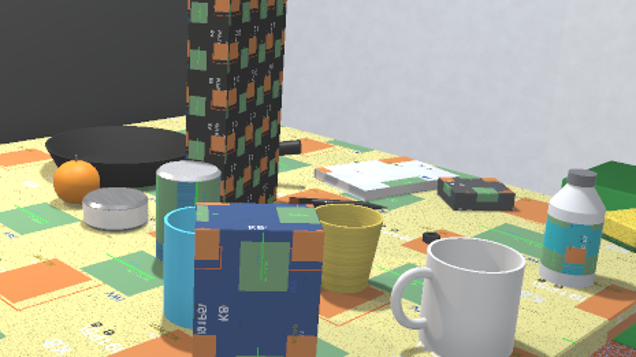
How far do you reckon the pan at 129,151 is from the book at 382,178 in millimeters?
=> 434
Is the mug at 465,298 further back in the scene than the pan at 129,151?
=> No
Need depth of pixel 512,318 from the camera. Measure in millimeters.
=> 757
What's the depth to the book at 382,178 in millimeters?
=> 1256
Distance of pixel 453,242 from the lens in millimeters?
=> 810
Need to know how much deeper pixel 353,175 is than pixel 412,301. Measure in millimeters.
=> 388
